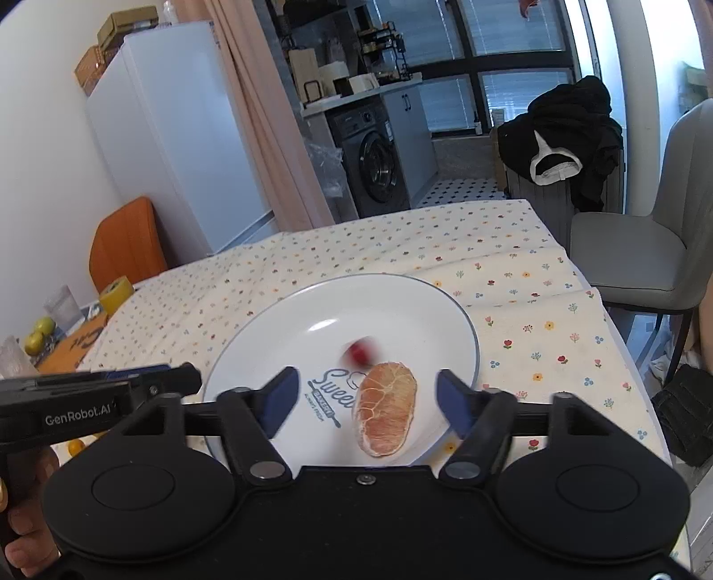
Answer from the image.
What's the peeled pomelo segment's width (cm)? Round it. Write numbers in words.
four centimetres
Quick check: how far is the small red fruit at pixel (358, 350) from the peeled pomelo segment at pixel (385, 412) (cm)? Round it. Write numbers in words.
eight centimetres
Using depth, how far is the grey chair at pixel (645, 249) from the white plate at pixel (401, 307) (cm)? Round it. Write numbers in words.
eighty-eight centimetres
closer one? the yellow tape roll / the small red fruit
the small red fruit
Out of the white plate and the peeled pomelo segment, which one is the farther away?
the white plate
